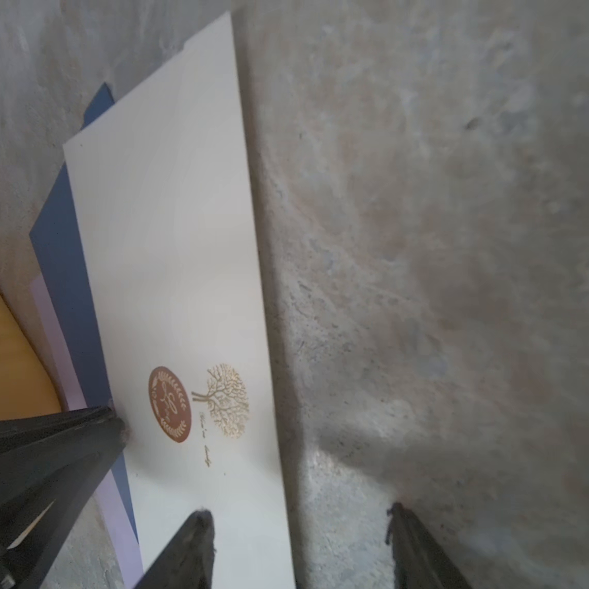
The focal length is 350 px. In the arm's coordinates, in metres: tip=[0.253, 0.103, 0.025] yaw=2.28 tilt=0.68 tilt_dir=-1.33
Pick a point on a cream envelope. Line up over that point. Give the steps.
Cream envelope: at (157, 163)
Going straight down, the gripper lands at: (333, 490)
Error right in the picture ≈ -0.073 m
Error up in the picture ≈ 0.099 m
Picture right, in the arm's axes = (cos(yaw), sin(yaw)) = (cos(2.28), sin(2.28)) = (-0.651, 0.759)
Picture up, in the arm's axes = (-sin(yaw), cos(yaw)) = (-0.759, -0.651)
Move = error right · picture right + error up · picture up = -0.073 · (-0.651, 0.759) + 0.099 · (-0.759, -0.651) = (-0.028, -0.120) m
Goal = tip + move = (0.253, 0.103) + (-0.028, -0.120) = (0.225, -0.017) m
Length of the move = √((-0.028)² + (-0.120)²) = 0.123 m
Lined up before the move (within 0.02 m)? 0.123 ≥ 0.02, so no
